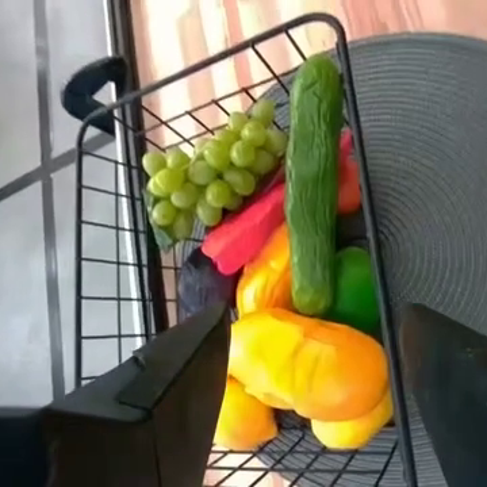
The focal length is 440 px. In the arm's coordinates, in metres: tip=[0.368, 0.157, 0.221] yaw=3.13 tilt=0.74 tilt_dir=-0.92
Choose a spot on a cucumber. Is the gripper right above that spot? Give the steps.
Cucumber: pixel (313, 176)
Spot straight below the gripper: (459, 334)
Offset right in the picture ≈ -0.064 m
Offset up in the picture ≈ 0.095 m
Picture right, in the arm's axes = (cos(yaw), sin(yaw)) = (cos(3.13), sin(3.13)) = (-1.000, 0.012)
Picture up, in the arm's axes = (-sin(yaw), cos(yaw)) = (-0.012, -1.000)
Move = offset right × picture right + offset up × picture up = -0.064 × (-1.000, 0.012) + 0.095 × (-0.012, -1.000) = (0.063, -0.096) m
New position = tip + move = (0.368, 0.157) + (0.063, -0.096) = (0.431, 0.061) m
Length of the move = √(0.063² + (-0.096)²) = 0.115 m
Lined up (within 0.02 m)? 0.115 ≥ 0.02, so no
